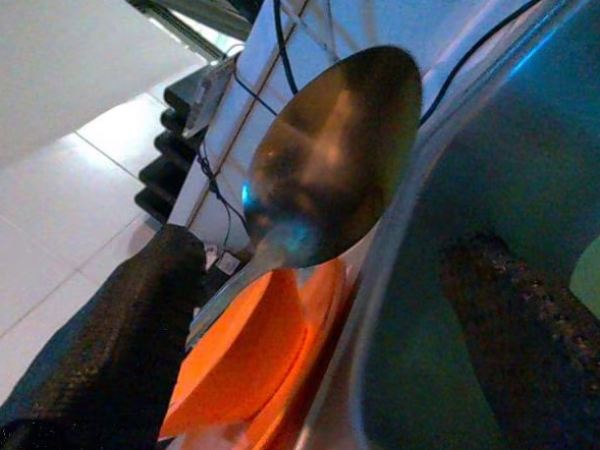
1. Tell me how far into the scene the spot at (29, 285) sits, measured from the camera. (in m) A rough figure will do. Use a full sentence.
The depth of the spot at (29, 285) is 0.80 m.
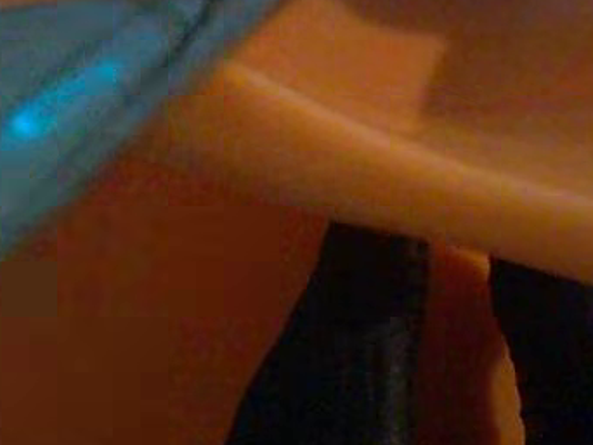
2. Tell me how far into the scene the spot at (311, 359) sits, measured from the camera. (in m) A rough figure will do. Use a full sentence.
The depth of the spot at (311, 359) is 0.07 m.
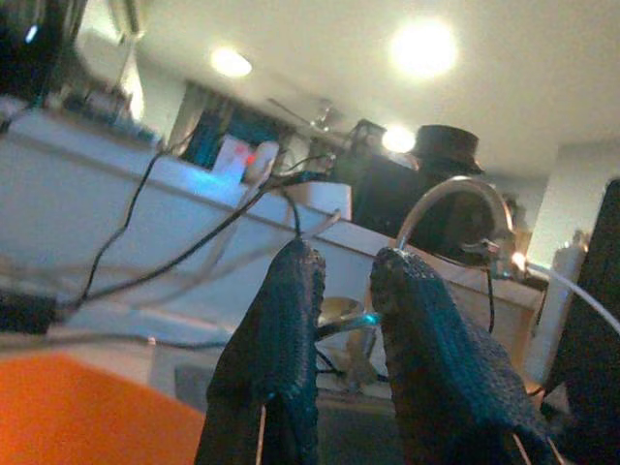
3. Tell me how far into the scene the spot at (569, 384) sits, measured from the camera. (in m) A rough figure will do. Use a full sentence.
The depth of the spot at (569, 384) is 0.61 m.
